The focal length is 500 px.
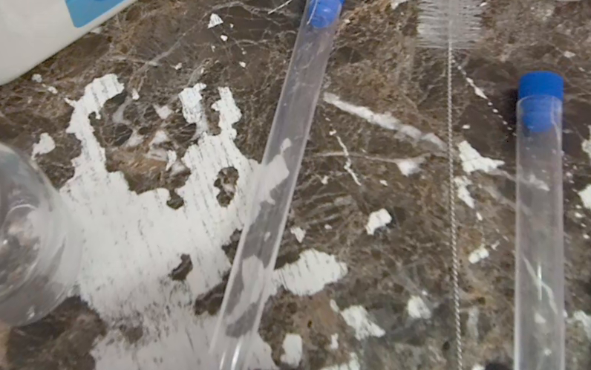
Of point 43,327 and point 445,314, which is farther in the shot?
point 445,314

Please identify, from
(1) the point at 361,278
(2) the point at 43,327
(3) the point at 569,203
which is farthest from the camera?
(3) the point at 569,203

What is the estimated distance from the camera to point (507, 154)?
0.708 feet

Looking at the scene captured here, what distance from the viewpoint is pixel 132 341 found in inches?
6.82

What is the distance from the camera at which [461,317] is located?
194mm

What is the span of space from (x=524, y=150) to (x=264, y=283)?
0.377 ft

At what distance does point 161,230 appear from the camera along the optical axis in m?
0.18

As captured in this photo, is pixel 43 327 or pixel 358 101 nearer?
pixel 43 327

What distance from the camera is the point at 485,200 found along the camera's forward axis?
0.685ft

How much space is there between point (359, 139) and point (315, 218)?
36 millimetres

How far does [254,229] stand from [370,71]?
84 millimetres

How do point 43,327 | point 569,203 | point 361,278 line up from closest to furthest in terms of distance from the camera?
point 43,327 → point 361,278 → point 569,203

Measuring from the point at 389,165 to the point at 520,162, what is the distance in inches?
2.02

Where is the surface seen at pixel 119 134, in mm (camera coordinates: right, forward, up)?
(-71, 191, 19)

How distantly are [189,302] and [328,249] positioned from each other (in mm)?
53

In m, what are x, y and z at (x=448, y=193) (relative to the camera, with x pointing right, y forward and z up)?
(0.058, 0.207, -0.002)

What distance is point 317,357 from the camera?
18.2cm

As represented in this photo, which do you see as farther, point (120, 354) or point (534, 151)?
point (534, 151)

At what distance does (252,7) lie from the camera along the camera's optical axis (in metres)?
0.22

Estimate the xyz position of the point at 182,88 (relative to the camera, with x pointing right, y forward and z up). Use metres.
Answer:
(-0.048, 0.201, 0.038)

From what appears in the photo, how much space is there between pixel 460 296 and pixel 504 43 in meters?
0.11

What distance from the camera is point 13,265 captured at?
0.410 feet

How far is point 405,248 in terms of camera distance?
198mm
